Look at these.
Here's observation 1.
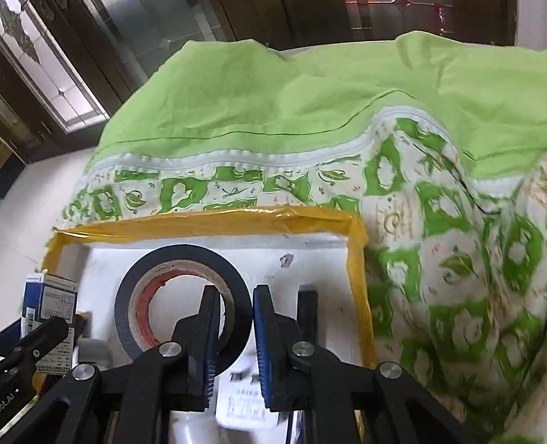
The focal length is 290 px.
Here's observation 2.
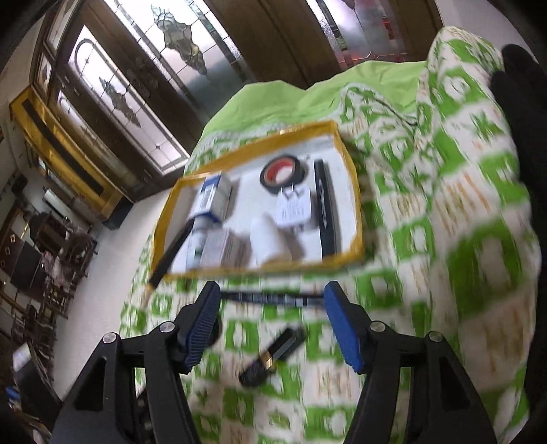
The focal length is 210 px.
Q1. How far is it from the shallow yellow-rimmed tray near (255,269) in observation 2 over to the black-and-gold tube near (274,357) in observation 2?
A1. Approx. 3.2 in.

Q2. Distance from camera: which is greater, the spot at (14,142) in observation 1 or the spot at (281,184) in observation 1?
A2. The spot at (14,142) in observation 1.

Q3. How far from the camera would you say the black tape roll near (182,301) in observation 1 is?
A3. Approx. 8.5 in.

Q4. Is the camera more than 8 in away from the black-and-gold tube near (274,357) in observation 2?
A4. No.

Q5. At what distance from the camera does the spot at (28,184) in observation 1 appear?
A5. Approx. 62.2 in.

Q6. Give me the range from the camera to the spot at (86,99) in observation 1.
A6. Approx. 46.3 in.

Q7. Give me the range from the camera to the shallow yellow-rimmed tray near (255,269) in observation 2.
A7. Approx. 7.3 in.

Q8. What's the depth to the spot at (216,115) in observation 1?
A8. Approx. 10.7 in.

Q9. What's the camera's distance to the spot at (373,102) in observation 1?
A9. Approx. 8.5 in.

